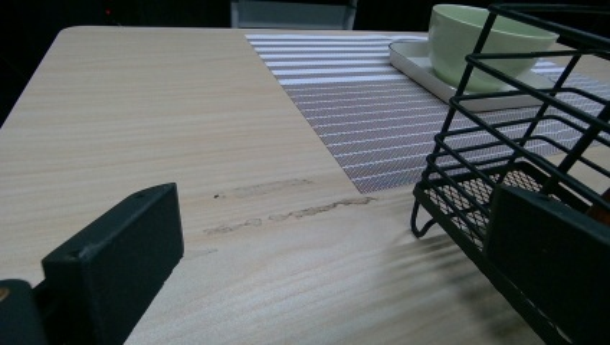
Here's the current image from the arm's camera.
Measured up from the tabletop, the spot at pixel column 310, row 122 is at 0.0 cm.
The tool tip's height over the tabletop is 5.1 cm.
